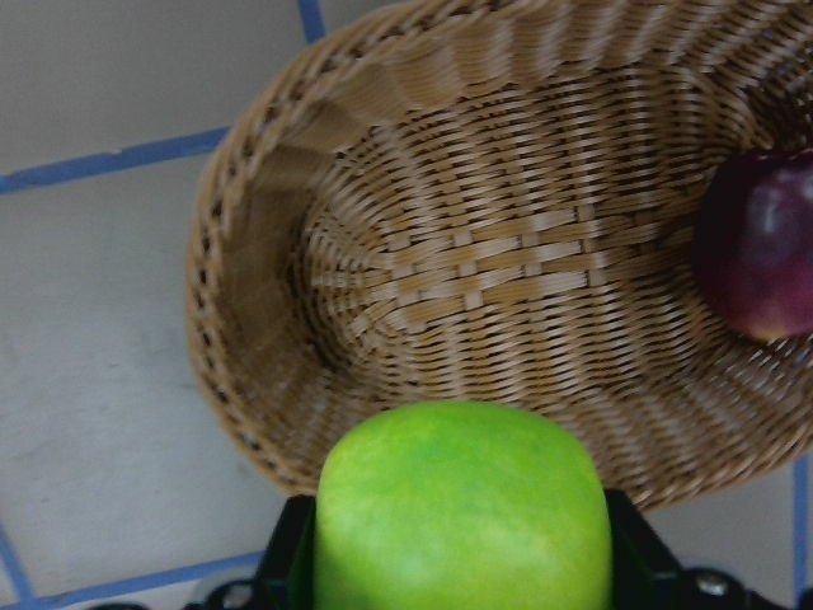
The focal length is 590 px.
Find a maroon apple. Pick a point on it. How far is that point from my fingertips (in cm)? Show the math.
Where the fingertips would meet: pixel (453, 519), depth ≈ 16.0 cm
Maroon apple: pixel (752, 247), depth ≈ 26.1 cm
Ahead = object depth - fingertip depth = 26.1 - 16.0 = 10.1 cm
Right of the fingertips ≈ 14.1 cm
Down from the fingertips ≈ -8.4 cm
Total distance = √(ahead² + right² + down²) = √(10.1² + 14.1² + (-8.4)²) = 19.3 cm
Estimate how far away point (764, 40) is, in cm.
26.9
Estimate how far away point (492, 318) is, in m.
0.313
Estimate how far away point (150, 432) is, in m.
0.325
